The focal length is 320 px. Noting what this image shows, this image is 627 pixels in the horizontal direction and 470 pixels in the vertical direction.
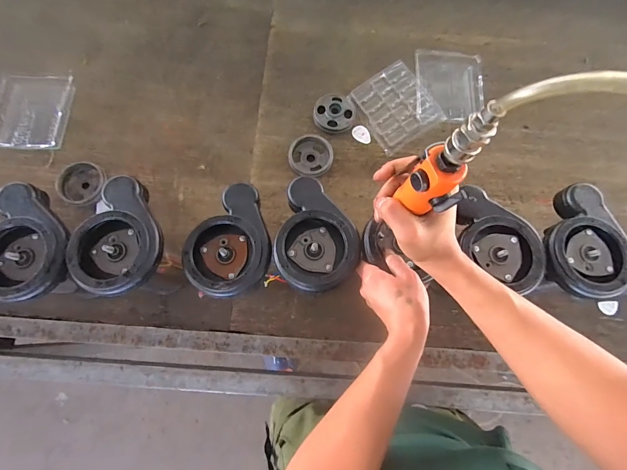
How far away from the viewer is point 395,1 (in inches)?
32.44

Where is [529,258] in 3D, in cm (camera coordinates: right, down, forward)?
(30.2, 3.3, 45.0)

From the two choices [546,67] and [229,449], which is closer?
[546,67]

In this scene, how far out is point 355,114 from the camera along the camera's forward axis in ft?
2.313

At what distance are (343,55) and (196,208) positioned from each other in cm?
50.0

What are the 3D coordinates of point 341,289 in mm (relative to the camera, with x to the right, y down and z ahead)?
(53, 103, 608)

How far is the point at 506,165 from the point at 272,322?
1.974 feet

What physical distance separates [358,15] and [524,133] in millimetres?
489

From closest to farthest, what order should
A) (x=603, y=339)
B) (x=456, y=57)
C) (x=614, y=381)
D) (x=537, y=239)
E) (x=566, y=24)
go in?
(x=614, y=381), (x=537, y=239), (x=603, y=339), (x=456, y=57), (x=566, y=24)

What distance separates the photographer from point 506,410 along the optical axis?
1.822ft

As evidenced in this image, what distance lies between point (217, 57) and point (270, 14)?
18.1cm

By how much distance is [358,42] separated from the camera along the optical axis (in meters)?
0.783

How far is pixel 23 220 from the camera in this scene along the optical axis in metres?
0.457

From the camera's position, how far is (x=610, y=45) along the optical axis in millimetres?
809

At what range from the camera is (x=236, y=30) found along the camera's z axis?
789 millimetres

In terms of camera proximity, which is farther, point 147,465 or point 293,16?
point 147,465

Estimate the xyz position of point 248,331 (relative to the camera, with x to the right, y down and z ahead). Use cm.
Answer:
(-12.0, 17.8, 59.6)

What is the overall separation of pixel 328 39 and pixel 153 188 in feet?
1.766

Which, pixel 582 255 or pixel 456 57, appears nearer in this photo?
pixel 582 255

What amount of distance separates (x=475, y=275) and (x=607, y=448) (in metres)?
0.173

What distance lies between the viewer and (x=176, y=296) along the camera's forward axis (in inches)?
23.25

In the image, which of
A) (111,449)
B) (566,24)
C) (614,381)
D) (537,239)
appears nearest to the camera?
(614,381)

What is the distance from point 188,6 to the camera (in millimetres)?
811
